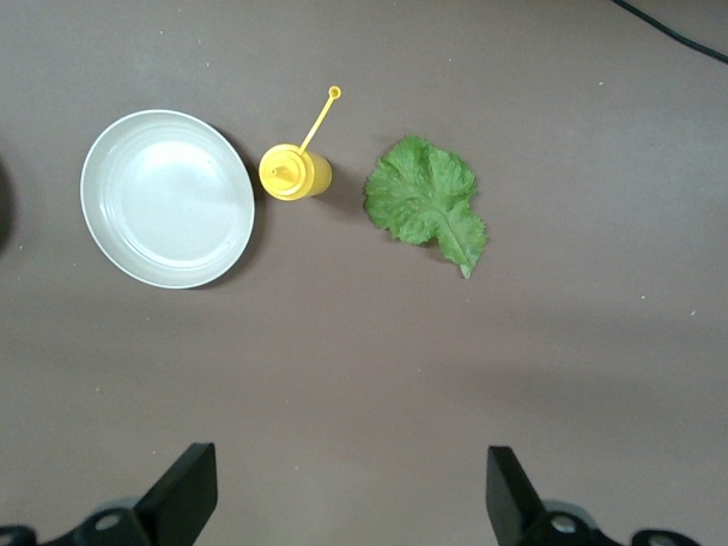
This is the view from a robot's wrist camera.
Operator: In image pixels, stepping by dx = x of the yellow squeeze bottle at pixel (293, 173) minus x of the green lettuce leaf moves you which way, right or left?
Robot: Left.
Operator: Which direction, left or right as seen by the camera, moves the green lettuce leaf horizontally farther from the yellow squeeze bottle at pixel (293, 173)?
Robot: Right.
